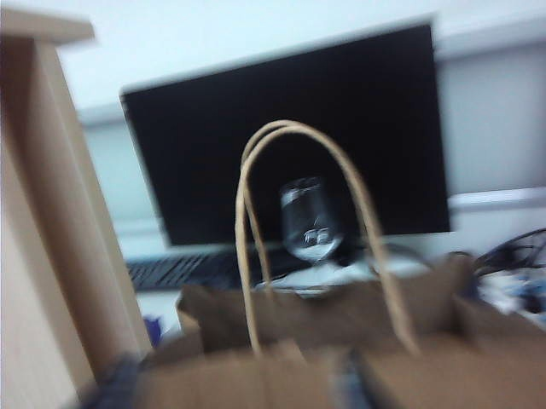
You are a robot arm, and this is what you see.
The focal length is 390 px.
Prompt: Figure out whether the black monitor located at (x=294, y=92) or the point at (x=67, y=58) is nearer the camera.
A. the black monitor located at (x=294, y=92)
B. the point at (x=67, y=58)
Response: A

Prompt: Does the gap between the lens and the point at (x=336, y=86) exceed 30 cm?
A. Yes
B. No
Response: A

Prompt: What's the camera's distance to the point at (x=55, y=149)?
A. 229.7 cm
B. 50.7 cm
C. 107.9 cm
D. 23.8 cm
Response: D

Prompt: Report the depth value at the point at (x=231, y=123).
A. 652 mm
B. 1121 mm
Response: A

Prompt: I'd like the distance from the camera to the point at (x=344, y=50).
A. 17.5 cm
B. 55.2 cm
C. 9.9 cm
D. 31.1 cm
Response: B

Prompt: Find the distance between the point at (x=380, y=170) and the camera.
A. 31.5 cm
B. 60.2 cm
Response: B

